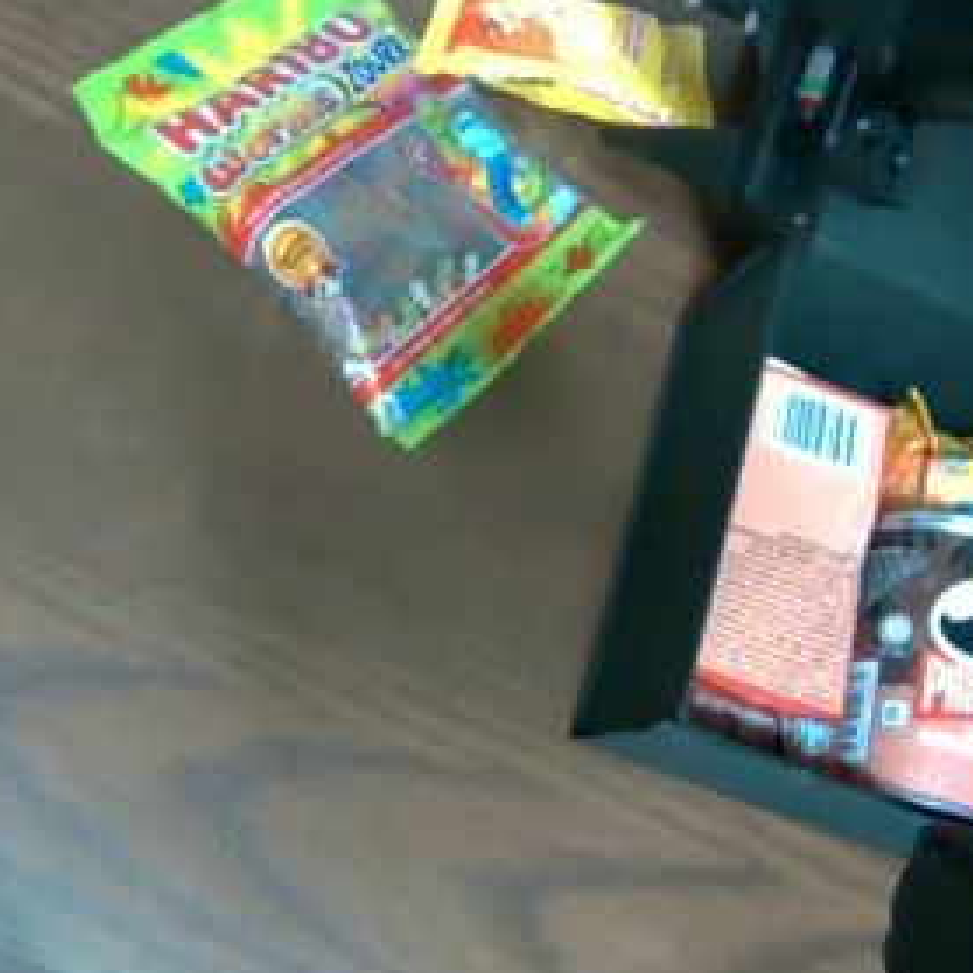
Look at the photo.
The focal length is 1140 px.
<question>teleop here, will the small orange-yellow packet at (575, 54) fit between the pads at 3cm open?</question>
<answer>no</answer>
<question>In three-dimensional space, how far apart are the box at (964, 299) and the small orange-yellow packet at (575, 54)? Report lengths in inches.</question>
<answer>The distance is about 7.0in.</answer>
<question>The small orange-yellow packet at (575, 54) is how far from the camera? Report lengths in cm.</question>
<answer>45.8cm or so.</answer>
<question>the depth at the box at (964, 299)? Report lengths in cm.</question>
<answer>The camera is 41.5cm from the box at (964, 299).</answer>
